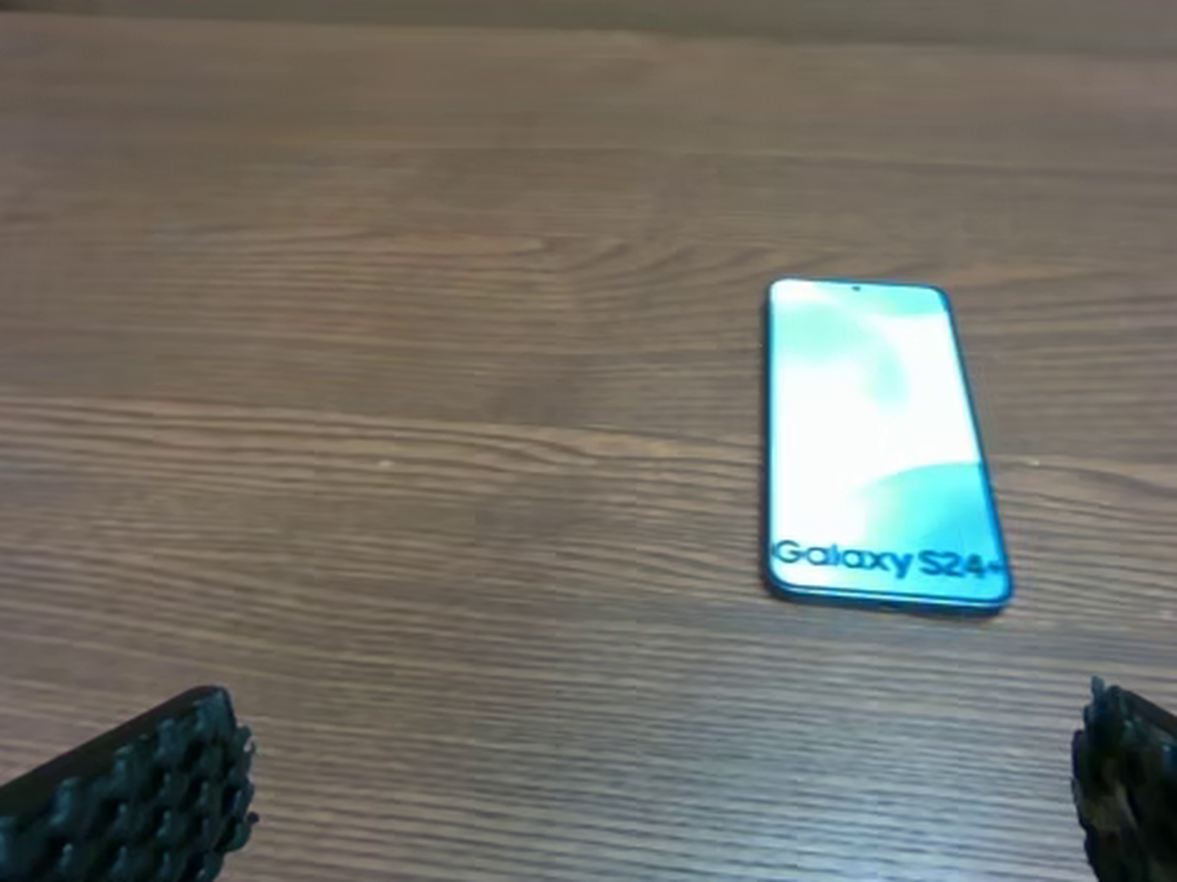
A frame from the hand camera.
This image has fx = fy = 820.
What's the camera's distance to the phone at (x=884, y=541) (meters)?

0.258m

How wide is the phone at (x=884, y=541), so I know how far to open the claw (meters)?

0.073m

